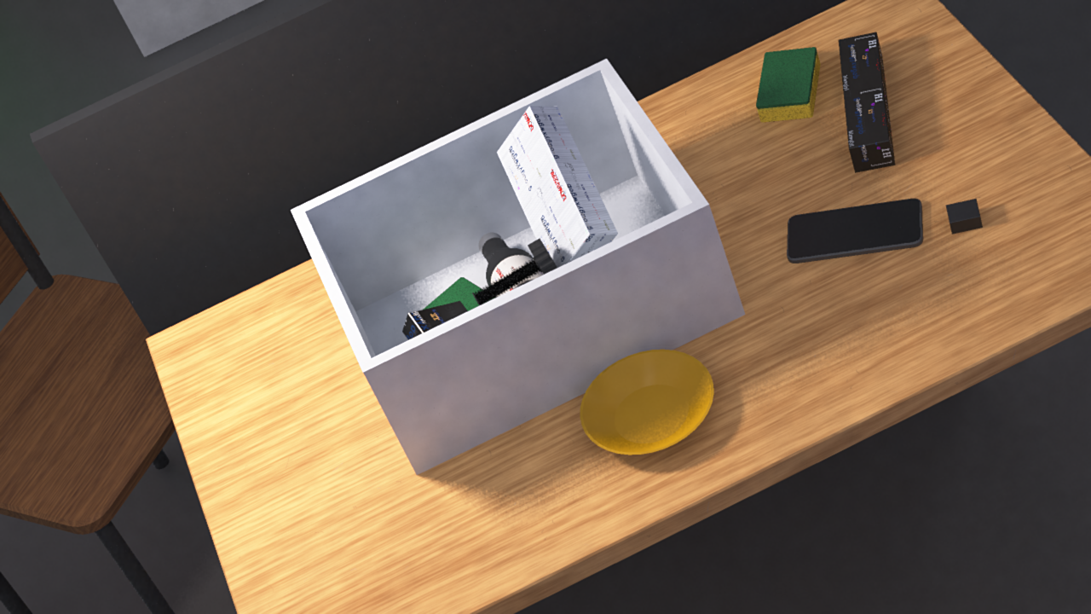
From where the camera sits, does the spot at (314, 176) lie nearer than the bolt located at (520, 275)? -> Nope
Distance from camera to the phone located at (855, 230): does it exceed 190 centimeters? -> Yep
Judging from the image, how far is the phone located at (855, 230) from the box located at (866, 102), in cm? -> About 18 centimeters, straight-line.
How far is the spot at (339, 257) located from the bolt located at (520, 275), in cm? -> approx 27 centimeters
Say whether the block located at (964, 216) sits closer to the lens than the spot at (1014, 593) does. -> Yep
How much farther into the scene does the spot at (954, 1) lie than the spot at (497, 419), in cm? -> It's 169 centimeters deeper.
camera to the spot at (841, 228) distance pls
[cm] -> The depth is 239 centimeters.
